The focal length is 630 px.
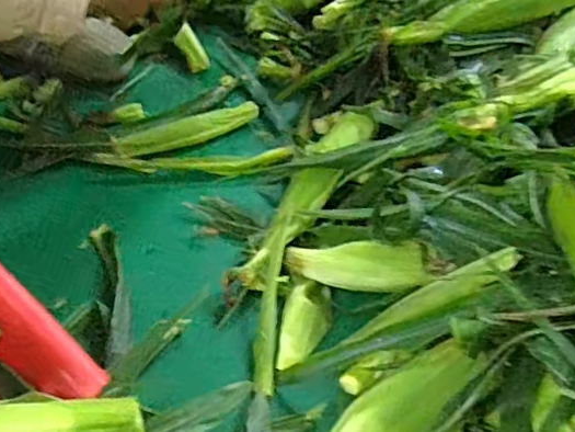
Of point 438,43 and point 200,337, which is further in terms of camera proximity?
point 438,43

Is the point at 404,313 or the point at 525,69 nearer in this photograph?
the point at 404,313

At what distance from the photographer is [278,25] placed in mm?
949

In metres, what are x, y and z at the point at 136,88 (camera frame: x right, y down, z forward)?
(-0.211, -0.178, 0.863)

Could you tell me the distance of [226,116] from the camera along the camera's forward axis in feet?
2.66

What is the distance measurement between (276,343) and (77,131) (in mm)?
389

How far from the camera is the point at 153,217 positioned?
0.71 meters

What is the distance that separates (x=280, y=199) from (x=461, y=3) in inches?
11.99

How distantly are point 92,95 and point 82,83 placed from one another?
28 mm

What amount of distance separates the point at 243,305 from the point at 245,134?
0.26 m

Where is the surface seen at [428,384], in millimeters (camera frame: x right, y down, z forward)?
(114, 136, 511)

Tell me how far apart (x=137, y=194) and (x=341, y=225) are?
24.2cm

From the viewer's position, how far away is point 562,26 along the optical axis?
0.75m

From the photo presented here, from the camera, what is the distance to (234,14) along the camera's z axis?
95.0cm

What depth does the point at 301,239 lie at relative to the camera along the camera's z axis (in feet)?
2.28

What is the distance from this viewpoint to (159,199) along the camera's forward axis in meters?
0.73

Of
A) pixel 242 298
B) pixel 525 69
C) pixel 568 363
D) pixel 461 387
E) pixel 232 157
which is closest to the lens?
pixel 568 363

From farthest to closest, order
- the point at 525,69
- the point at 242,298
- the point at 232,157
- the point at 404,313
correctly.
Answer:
1. the point at 232,157
2. the point at 525,69
3. the point at 242,298
4. the point at 404,313

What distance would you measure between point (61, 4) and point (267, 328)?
0.35 metres

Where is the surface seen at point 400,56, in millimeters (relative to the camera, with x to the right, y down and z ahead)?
(137, -193, 768)

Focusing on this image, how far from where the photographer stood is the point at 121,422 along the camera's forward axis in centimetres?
42.3

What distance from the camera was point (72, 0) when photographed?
21.54 inches

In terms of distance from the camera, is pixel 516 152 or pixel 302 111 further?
pixel 302 111
